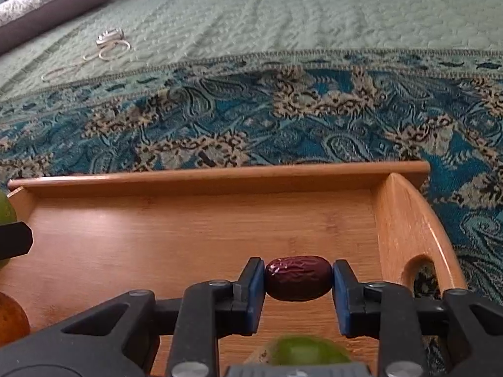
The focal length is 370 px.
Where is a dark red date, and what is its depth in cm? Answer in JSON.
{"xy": [301, 278], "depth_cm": 12.8}
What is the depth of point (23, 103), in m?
0.48
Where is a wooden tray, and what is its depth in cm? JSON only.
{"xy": [162, 231], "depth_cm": 25.0}
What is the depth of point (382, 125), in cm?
33.7
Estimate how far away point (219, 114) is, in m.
0.37
